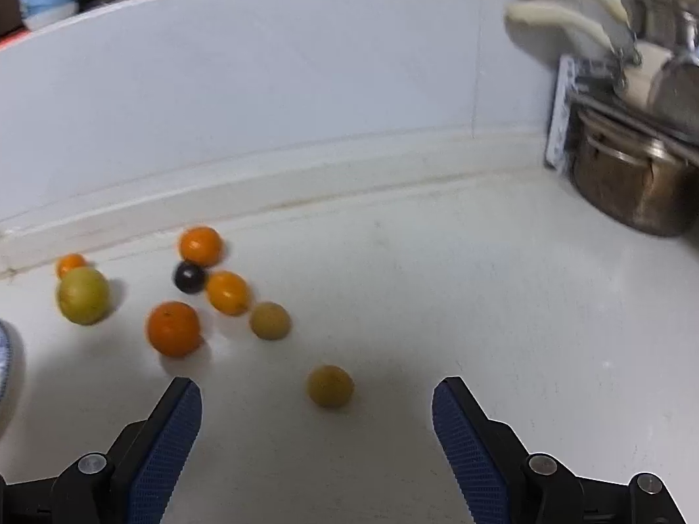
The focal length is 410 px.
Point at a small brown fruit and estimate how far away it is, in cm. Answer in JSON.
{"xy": [329, 386], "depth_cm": 23.3}
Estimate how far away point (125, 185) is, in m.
0.387
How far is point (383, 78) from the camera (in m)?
0.394
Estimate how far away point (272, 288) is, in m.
0.335
